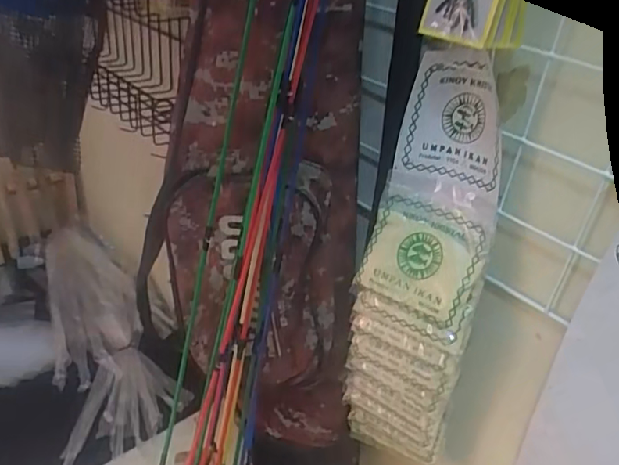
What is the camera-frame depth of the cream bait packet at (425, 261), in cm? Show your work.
Opposite edges: (466, 188), (417, 337)
Real span across the line of sight ≈ 12.7 cm
Apparent span = sqrt((466 - 417)^2 + (337 - 188)^2) = 157 px
Focal length ≈ 550 px
Depth = focal length * real span / apparent span = 550 * 12.7 / 157 = 44.5 cm
